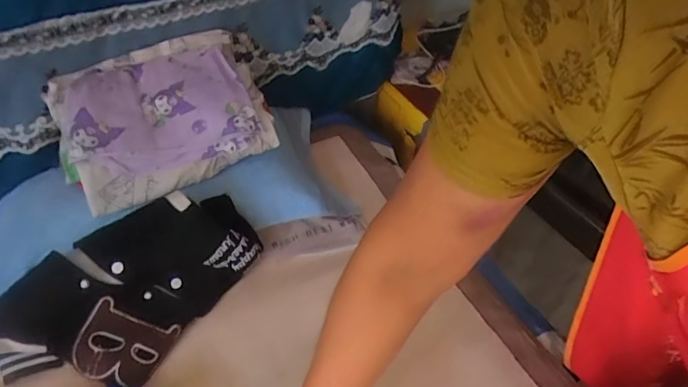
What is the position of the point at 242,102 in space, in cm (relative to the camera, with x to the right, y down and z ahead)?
(-16.8, -14.9, 77.9)

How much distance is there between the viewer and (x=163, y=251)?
696 millimetres

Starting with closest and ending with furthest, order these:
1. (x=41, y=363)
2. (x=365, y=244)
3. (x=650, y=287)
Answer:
(x=365, y=244), (x=650, y=287), (x=41, y=363)

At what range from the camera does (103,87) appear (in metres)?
0.731

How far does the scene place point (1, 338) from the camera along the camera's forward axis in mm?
616

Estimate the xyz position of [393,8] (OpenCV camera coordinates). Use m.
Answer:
(0.101, -0.384, 0.996)

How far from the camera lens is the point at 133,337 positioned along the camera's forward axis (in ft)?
2.180

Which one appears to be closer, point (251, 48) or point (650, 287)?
point (650, 287)

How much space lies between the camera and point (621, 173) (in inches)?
9.96

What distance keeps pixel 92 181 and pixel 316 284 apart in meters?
0.378

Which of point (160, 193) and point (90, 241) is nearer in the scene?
point (90, 241)

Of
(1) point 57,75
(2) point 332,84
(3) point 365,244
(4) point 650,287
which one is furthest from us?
(2) point 332,84

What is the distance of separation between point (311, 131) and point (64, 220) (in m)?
0.538

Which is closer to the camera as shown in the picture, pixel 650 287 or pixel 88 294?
pixel 650 287

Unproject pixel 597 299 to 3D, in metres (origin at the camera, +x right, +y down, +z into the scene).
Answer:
(0.312, 0.130, 0.593)

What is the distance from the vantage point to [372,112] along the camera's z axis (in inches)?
45.39

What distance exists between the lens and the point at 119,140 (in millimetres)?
710

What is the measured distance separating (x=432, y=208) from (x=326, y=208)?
526 mm

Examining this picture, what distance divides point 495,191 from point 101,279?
0.576 m

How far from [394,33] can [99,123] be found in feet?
2.090

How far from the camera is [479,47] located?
9.49 inches

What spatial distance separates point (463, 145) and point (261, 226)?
1.837 ft

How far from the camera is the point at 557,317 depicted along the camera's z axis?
4.471ft
